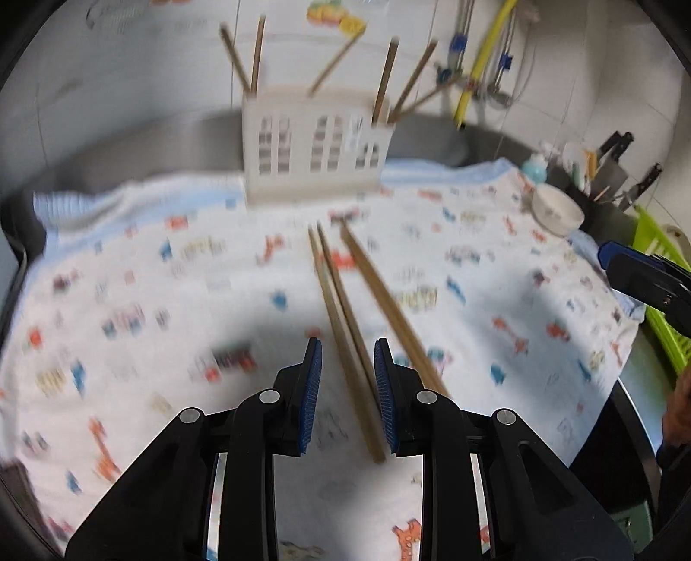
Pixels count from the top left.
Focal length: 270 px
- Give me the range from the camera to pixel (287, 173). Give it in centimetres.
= 29.8
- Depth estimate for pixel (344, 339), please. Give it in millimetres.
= 205
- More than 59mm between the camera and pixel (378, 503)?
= Yes.
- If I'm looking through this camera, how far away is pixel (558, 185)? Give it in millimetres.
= 455
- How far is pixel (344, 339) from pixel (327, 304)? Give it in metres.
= 0.037
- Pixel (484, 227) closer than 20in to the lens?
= Yes.
